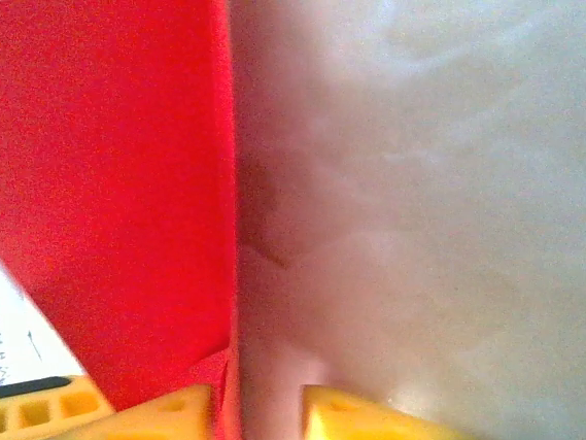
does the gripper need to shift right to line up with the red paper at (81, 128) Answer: No.
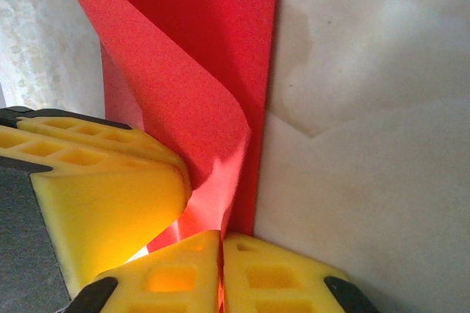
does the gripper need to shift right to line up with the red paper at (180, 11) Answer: No.
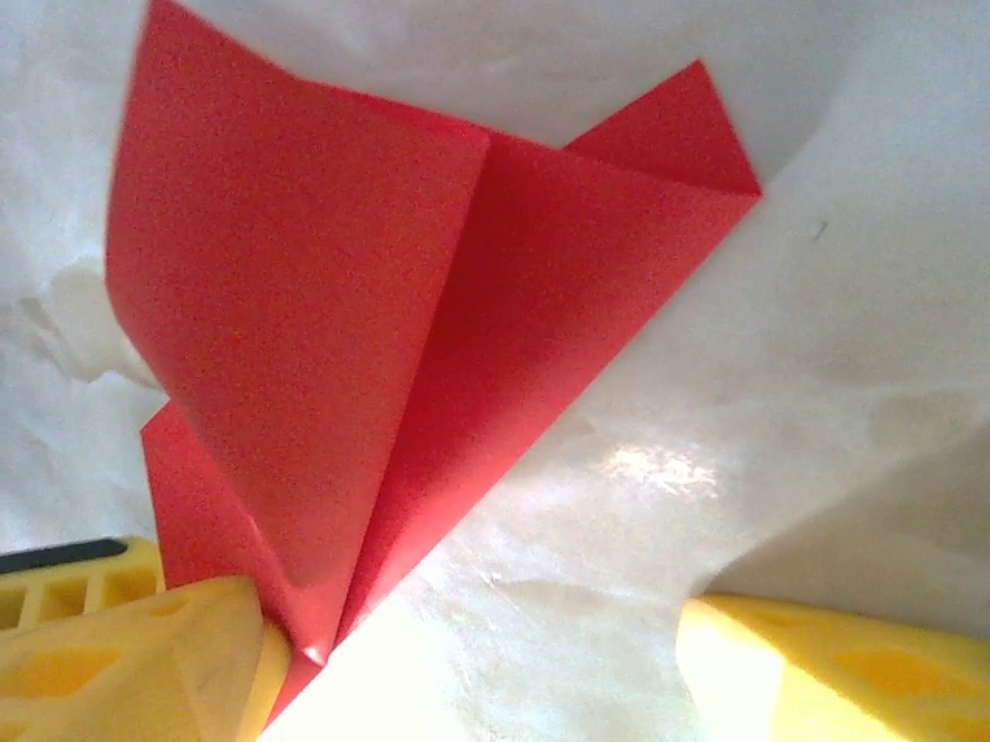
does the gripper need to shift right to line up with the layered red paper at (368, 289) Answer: No.
